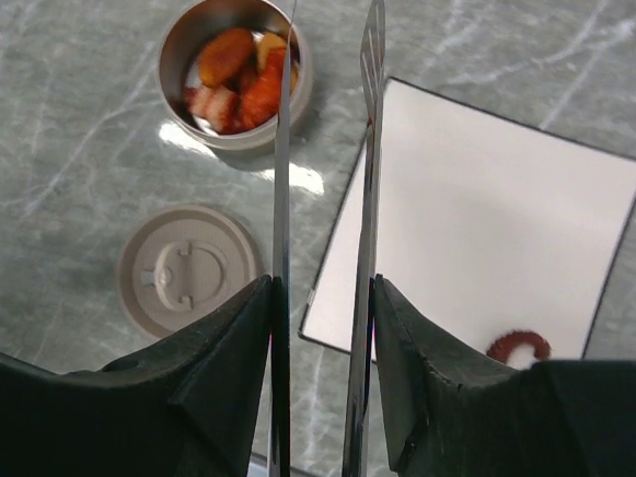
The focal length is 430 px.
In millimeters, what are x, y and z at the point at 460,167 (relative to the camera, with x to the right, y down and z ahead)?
(112, -55, 333)

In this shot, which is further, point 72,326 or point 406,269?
point 72,326

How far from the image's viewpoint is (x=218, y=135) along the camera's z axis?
0.337 metres

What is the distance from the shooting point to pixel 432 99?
1.079 feet

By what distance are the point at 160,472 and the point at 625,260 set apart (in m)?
0.383

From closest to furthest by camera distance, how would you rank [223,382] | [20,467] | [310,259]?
1. [20,467]
2. [223,382]
3. [310,259]

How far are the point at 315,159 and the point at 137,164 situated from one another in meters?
0.152

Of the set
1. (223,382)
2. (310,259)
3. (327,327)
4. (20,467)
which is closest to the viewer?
(20,467)

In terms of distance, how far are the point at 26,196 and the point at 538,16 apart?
460 mm

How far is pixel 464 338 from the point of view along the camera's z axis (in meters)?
0.328

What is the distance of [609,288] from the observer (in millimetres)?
334

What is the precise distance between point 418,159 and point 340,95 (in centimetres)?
8.6

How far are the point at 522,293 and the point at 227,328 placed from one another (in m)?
0.291

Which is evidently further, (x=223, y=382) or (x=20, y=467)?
(x=223, y=382)

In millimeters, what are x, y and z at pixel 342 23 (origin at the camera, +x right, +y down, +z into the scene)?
(20, -183, 362)

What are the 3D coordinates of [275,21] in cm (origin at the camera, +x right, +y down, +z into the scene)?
(-3.2, -16.5, 32.5)

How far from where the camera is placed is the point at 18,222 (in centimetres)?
37.6

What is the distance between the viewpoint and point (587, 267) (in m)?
0.322

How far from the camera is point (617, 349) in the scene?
332 millimetres

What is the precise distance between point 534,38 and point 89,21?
1.257ft

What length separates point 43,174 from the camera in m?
0.377

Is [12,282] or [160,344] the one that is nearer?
[160,344]

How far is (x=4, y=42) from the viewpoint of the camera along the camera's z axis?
15.16 inches
